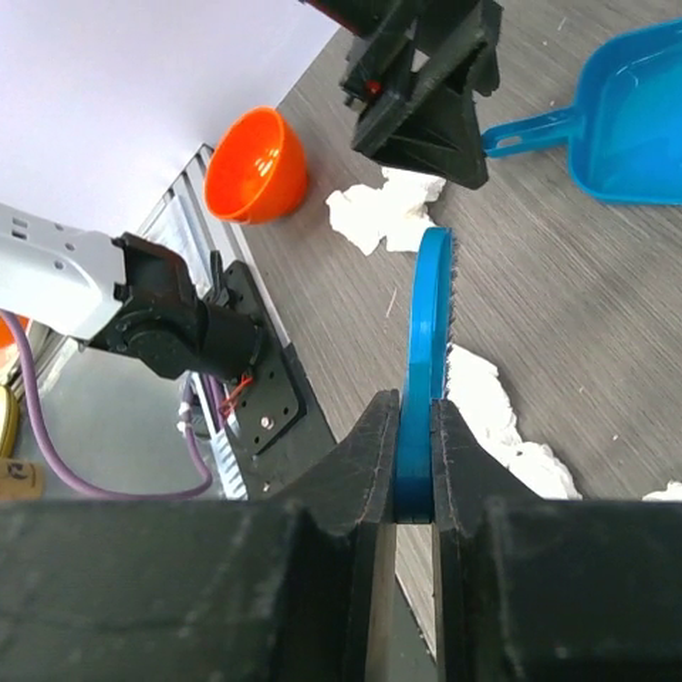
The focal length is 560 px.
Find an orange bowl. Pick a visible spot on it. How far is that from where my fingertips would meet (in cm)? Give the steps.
Where the fingertips would meet: pixel (415, 407), depth ≈ 14.9 cm
Orange bowl: pixel (257, 166), depth ≈ 54.4 cm
Forward = object depth - fingertip depth = 54.4 - 14.9 = 39.5 cm
Right of the fingertips ≈ -16.2 cm
Down from the fingertips ≈ -18.8 cm
Total distance = sqrt(forward^2 + right^2 + down^2) = sqrt(39.5^2 + (-16.2)^2 + (-18.8)^2) = 46.6 cm
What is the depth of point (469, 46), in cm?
23.2
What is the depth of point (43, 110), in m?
0.580
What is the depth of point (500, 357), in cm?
36.7
